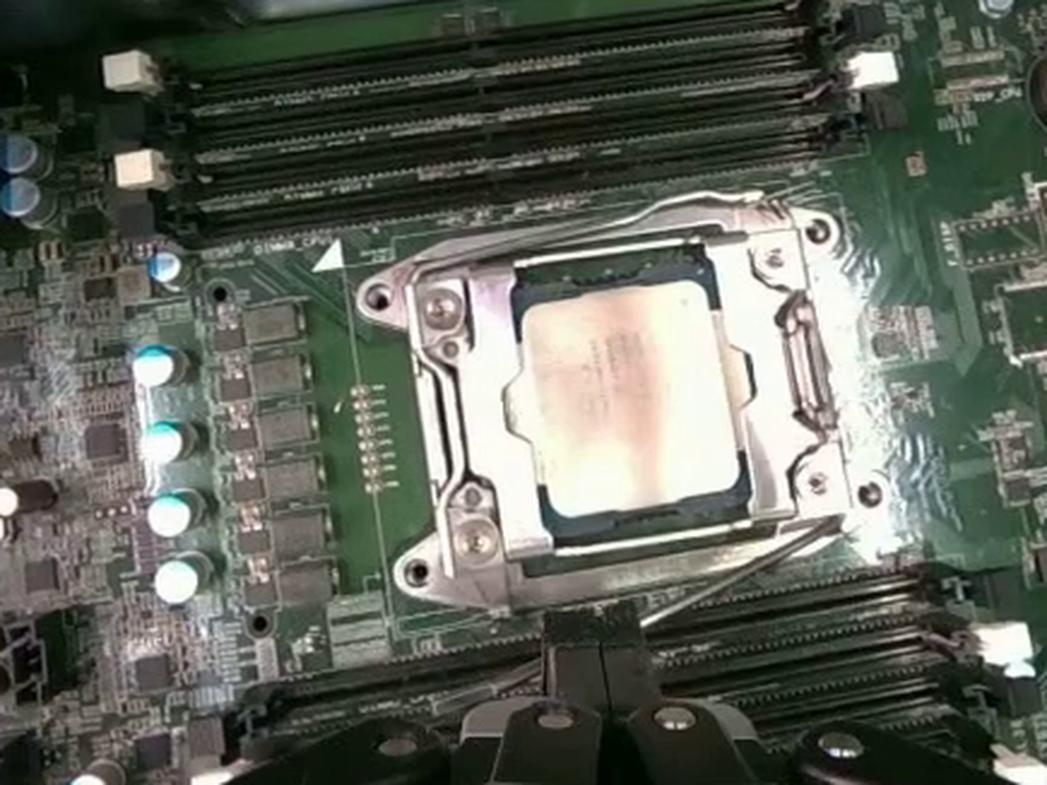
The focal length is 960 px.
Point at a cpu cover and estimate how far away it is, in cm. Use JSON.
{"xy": [465, 425], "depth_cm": 19.0}
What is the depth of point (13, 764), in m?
0.172
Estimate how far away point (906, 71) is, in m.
0.212
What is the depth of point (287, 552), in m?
0.183
